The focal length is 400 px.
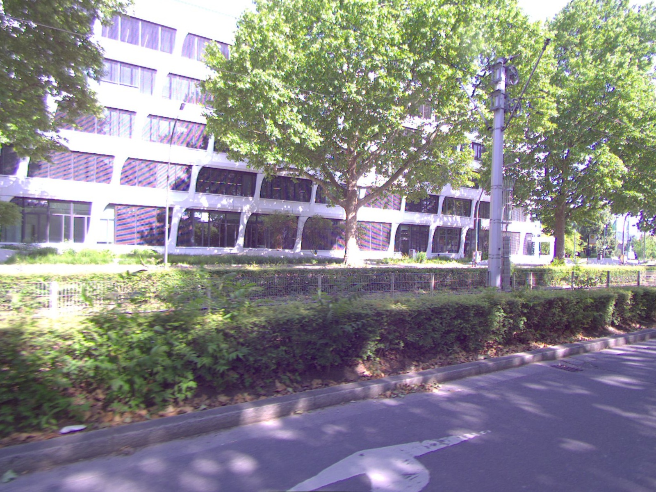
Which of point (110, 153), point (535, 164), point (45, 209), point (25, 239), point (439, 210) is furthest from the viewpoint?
point (439, 210)

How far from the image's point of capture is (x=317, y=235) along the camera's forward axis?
34735 mm

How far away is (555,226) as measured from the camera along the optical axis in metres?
41.9

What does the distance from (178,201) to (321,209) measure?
539 inches

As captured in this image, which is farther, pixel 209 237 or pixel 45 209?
pixel 209 237

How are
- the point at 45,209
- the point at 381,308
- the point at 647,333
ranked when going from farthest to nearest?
the point at 45,209 → the point at 647,333 → the point at 381,308

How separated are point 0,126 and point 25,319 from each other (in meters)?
13.8

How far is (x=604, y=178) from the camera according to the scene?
108ft

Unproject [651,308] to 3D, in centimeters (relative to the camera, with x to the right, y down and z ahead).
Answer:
(749, 140, 957)

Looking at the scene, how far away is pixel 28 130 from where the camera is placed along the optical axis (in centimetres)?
1704

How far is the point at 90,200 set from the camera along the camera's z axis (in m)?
29.7

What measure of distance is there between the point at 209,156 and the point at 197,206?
13.9ft

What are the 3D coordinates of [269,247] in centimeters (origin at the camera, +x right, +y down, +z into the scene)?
(-453, 15, 3072)

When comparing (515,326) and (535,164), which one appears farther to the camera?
(535,164)

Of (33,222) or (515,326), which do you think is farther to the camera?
(33,222)

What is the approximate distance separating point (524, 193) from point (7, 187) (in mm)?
42780

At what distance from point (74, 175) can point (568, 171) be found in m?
39.0

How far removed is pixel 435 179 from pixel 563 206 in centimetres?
1826

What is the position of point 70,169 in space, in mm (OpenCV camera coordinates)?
(-18927, -5360, 29119)

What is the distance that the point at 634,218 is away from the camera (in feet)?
186

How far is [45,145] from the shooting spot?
70.1ft

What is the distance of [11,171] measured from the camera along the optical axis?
27.2m

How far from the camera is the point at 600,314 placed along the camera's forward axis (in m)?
8.15
